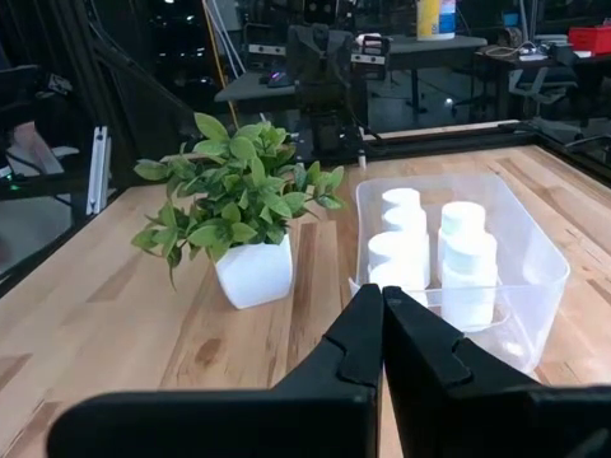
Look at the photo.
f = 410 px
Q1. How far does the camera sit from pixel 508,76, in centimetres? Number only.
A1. 255.2

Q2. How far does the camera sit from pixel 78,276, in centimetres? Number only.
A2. 49.6

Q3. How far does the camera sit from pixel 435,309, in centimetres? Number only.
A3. 25.4

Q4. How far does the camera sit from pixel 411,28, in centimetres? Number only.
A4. 133.8

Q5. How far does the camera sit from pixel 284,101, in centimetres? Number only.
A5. 123.6

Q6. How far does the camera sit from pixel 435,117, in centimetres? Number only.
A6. 338.4

